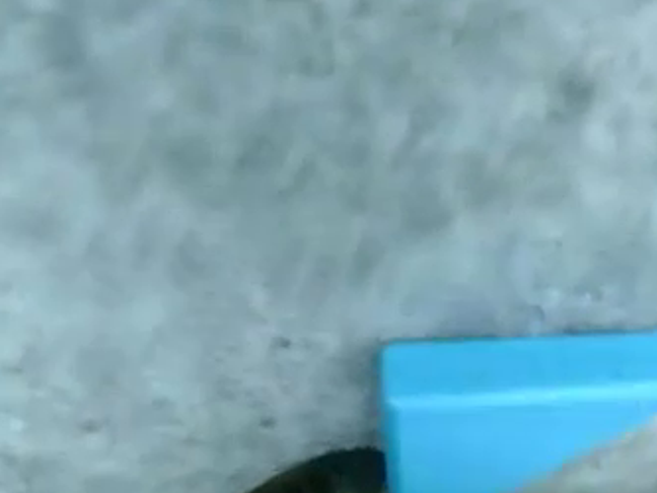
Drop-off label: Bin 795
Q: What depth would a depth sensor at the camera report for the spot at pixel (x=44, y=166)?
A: 0.078 m
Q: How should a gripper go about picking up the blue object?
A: Get a clearer view of the whole object first, then close gently on its sides, since much of it is out of frame.
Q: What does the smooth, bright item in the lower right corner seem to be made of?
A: Probably plastic
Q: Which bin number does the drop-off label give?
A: The label gives bin number 795.
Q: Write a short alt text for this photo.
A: A blurry close-up of a mottled grey surface with a bright blue object and a dark rounded shape at the bottom edge.
